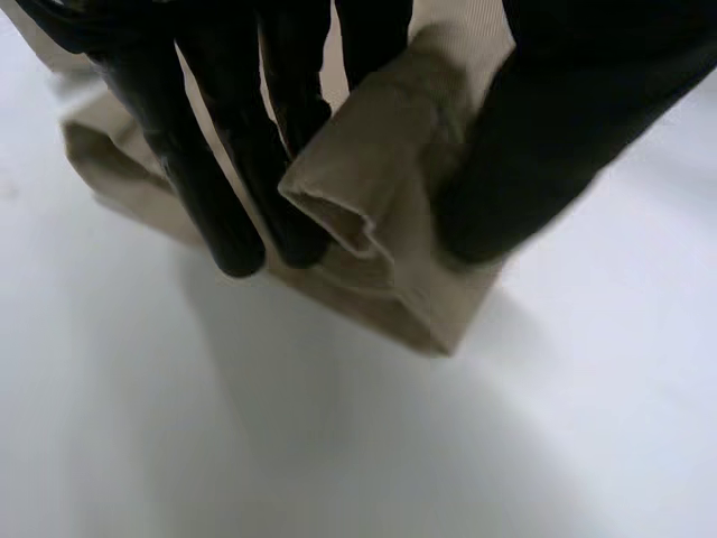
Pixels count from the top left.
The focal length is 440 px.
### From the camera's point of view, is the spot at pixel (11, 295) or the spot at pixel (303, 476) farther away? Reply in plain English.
For the spot at pixel (303, 476) versus the spot at pixel (11, 295), the deeper object is the spot at pixel (11, 295).

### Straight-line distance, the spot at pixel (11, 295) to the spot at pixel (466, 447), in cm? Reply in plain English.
The vector from the spot at pixel (11, 295) to the spot at pixel (466, 447) has a length of 21.3 cm.

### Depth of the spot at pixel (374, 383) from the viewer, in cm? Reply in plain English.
The spot at pixel (374, 383) lies at roughly 18.9 cm from the camera.

